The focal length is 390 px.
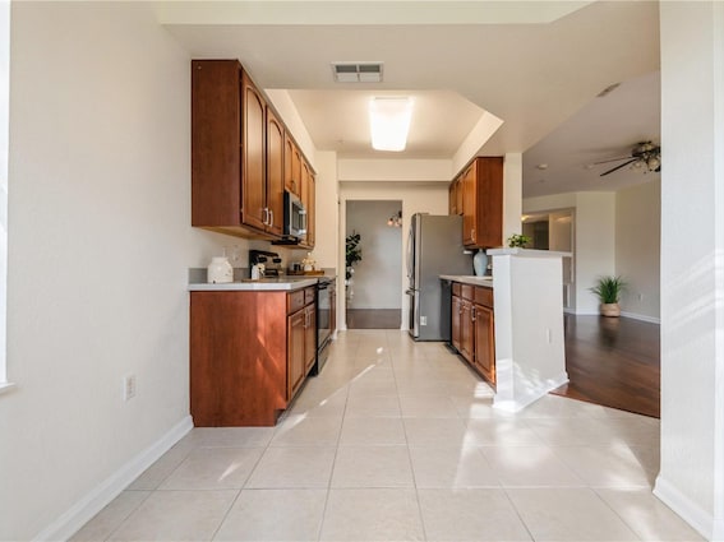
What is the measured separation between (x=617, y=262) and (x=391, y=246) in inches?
193

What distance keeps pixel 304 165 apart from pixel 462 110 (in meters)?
1.84

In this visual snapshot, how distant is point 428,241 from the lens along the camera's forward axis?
507 centimetres

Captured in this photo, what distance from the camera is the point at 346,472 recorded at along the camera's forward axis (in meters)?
1.84

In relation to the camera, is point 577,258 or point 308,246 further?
point 577,258

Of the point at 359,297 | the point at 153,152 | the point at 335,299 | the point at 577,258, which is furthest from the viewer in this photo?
the point at 359,297

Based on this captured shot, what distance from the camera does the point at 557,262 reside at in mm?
3186

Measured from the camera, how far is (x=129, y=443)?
1.81 m

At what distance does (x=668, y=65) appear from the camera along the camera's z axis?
61.6 inches

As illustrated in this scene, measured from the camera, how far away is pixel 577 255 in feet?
25.5

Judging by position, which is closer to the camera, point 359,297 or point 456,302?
point 456,302

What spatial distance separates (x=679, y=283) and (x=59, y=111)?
2.44m

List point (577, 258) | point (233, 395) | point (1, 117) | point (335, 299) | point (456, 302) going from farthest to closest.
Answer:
point (577, 258), point (335, 299), point (456, 302), point (233, 395), point (1, 117)

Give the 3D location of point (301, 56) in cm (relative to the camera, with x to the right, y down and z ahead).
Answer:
(-36, -130, 235)

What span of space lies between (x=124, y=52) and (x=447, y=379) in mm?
3104

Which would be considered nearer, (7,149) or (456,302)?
(7,149)

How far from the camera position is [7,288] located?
1231 millimetres

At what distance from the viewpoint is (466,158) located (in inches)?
183

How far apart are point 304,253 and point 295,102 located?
89.1 inches

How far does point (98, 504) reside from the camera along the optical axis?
1.59 metres

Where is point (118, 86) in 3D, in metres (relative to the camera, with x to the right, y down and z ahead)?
(-1.07, -0.82, 1.74)

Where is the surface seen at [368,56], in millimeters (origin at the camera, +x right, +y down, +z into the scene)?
(43, -1296, 2324)

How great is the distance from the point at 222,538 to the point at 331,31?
238cm
